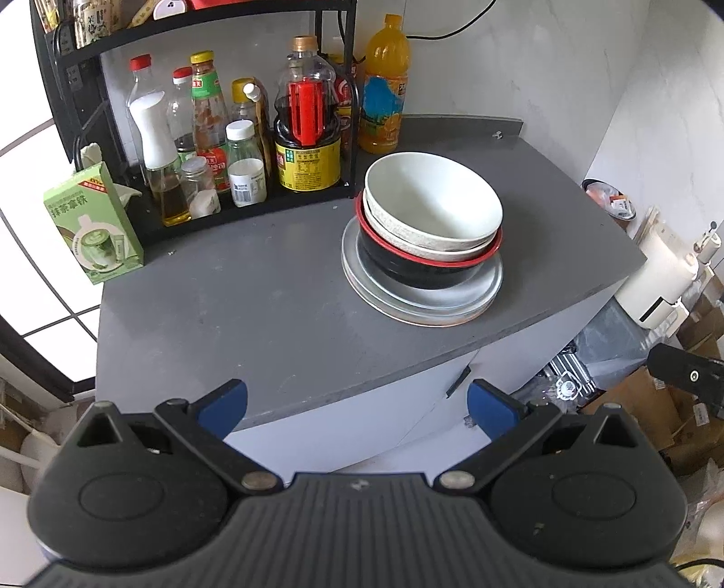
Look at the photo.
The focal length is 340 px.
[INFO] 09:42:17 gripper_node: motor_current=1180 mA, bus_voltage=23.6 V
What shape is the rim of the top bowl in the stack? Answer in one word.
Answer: Round
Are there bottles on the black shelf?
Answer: Yes, there are.
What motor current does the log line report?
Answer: The log line reports a motor current of 1180 mA.
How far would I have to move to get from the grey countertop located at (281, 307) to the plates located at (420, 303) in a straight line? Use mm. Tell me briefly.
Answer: Roughly 159 millimetres.
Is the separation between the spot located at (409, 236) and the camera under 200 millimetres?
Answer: no
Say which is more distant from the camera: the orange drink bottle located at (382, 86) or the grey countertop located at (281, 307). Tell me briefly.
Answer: The orange drink bottle, I'd say.
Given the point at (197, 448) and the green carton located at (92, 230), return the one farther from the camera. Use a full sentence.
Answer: The green carton located at (92, 230) is the more distant one.
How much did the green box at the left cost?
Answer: Can't tell from the photo.
